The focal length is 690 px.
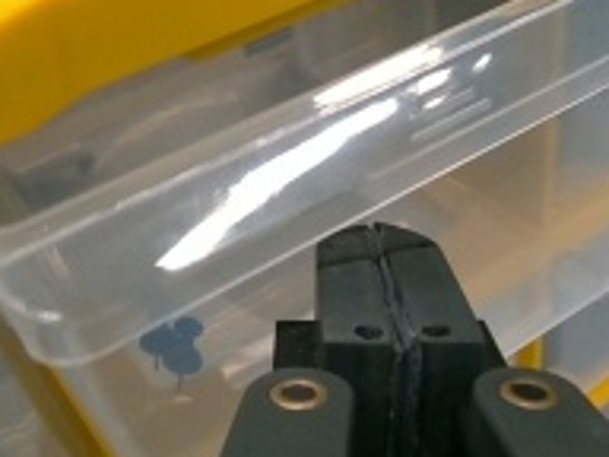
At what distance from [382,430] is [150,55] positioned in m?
0.060

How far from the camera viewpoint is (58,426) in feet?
0.433

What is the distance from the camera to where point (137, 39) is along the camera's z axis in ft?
0.317

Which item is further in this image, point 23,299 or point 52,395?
point 52,395

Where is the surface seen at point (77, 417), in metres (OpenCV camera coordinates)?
(-0.044, 0.037, 0.133)

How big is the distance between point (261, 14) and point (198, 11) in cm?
1.0

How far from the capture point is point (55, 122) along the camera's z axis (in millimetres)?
104

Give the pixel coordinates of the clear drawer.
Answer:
(325, 182)

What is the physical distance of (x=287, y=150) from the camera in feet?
0.306

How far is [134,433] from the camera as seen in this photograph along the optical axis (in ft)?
0.427

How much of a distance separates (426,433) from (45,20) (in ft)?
0.232

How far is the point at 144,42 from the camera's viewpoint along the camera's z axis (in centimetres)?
9.7

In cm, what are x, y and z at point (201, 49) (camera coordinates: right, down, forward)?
(-1.6, -2.8, 11.0)

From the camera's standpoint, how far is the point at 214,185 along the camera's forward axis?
0.085m

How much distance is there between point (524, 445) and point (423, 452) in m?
0.021

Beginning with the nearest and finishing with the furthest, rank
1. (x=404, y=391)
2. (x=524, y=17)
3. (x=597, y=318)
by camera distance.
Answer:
(x=404, y=391)
(x=524, y=17)
(x=597, y=318)

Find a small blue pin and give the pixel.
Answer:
(172, 347)

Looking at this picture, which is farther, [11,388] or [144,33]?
[11,388]

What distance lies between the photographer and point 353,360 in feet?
0.270
